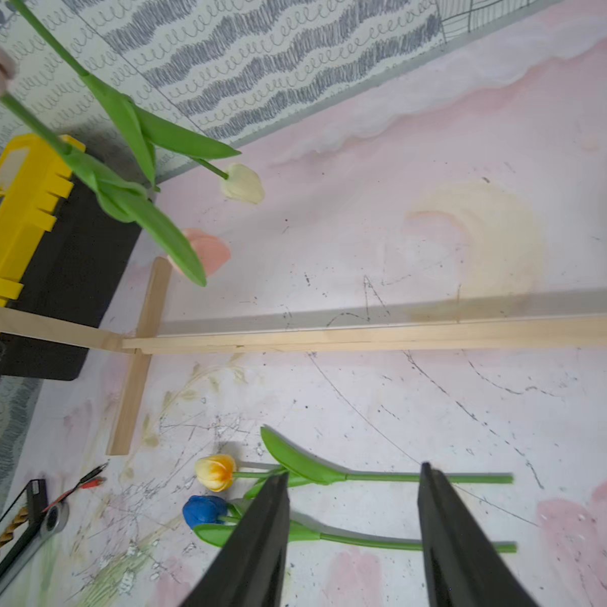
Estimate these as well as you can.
**Swinging the camera right or left: which one points it more at the blue tulip @ (204, 509)?**
left

**If the hand sits mid-frame, which side of it, right or left, has less room to spare because of the blue tulip @ (204, 509)?**
left

